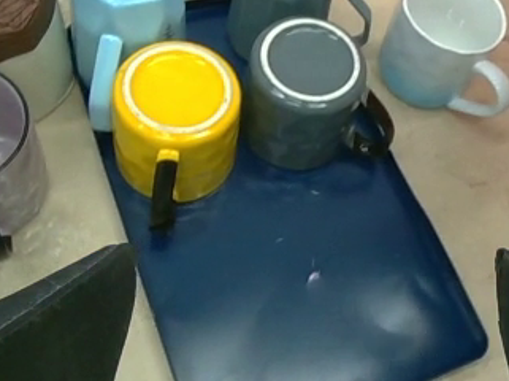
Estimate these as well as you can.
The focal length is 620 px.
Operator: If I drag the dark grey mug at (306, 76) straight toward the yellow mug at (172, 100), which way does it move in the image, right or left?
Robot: Left.
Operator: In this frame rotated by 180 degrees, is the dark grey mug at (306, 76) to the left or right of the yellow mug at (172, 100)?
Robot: Left.
